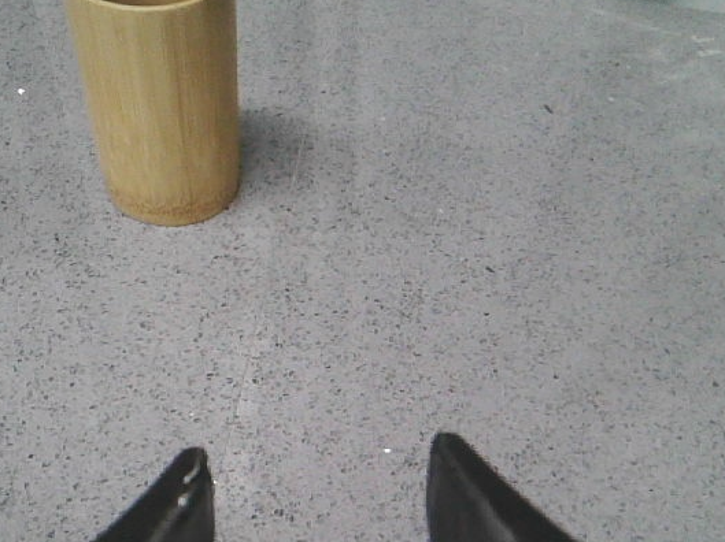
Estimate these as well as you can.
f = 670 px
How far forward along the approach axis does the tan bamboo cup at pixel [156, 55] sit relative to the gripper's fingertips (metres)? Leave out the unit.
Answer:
0.224
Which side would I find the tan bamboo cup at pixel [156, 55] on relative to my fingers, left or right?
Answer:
left
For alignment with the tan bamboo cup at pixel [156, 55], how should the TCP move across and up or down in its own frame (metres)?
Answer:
left by 0.075; up by 0.070
